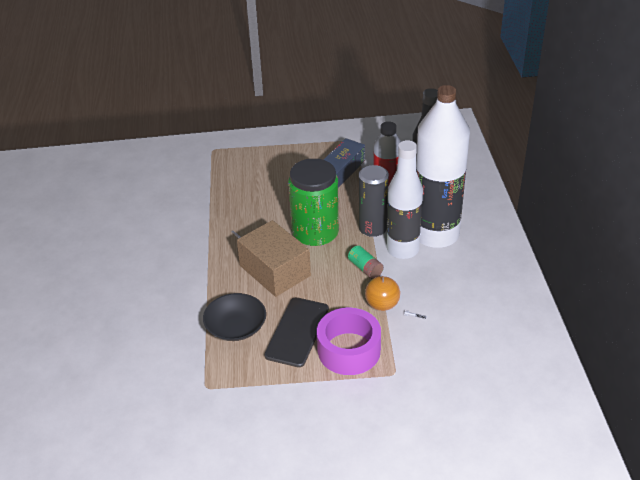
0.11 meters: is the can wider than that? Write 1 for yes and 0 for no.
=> 0
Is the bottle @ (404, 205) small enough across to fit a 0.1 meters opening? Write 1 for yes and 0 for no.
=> 1
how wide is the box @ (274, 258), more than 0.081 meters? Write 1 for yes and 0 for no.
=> 1
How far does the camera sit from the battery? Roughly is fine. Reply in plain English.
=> The range from the camera to the battery is 1.6 meters.
